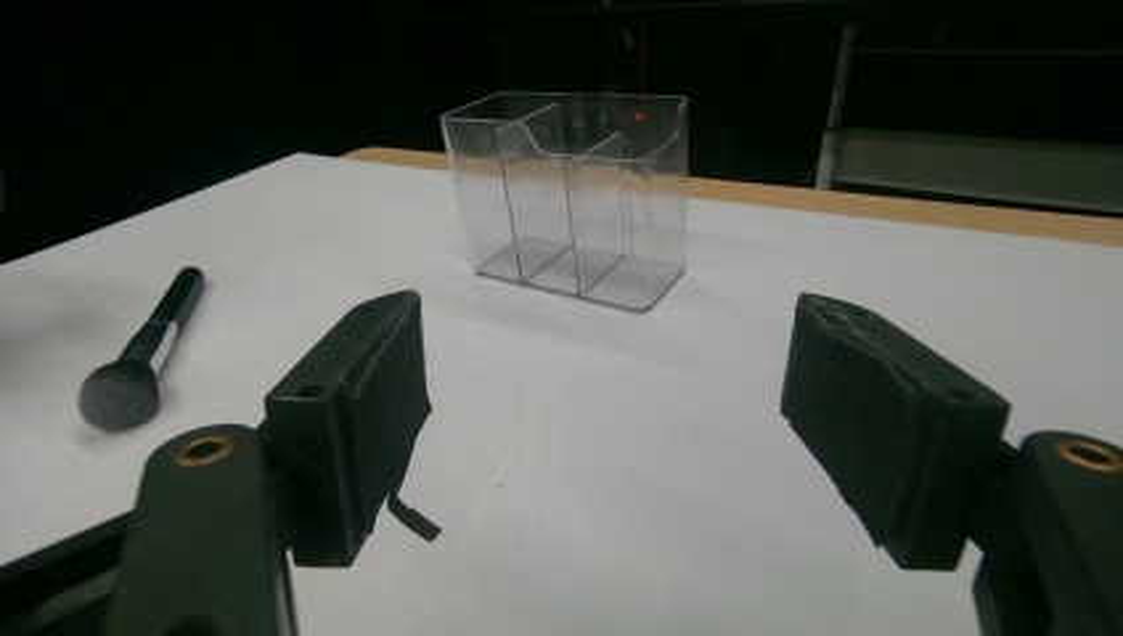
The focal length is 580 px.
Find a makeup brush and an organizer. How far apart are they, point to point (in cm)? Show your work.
Makeup brush: at (117, 396), depth ≈ 27.2 cm
Organizer: at (568, 160), depth ≈ 28.8 cm
Gap in the image plane ≈ 24.4 cm
Depth gap = 28.8 − 27.2 = 1.6 cm
Total distance = √(gap in the image plane² + depth gap²) = √(24.4² + 1.6²) = 24.5 cm
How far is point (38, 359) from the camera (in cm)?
34.3
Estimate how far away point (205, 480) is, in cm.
6.2
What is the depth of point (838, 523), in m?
0.20
